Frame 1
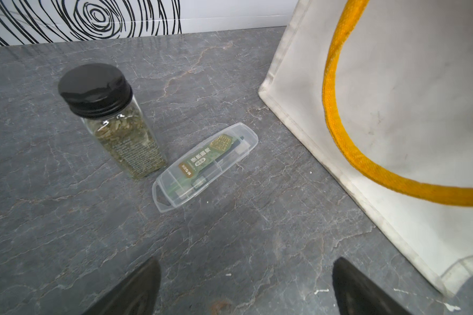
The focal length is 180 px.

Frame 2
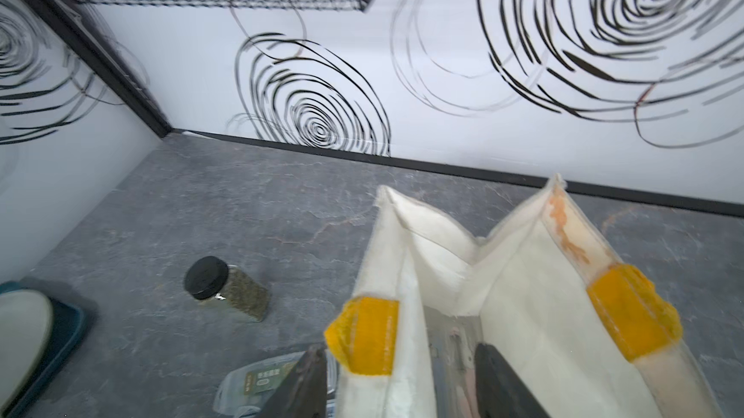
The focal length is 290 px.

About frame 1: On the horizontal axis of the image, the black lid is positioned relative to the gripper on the left.
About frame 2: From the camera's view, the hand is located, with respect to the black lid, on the right.
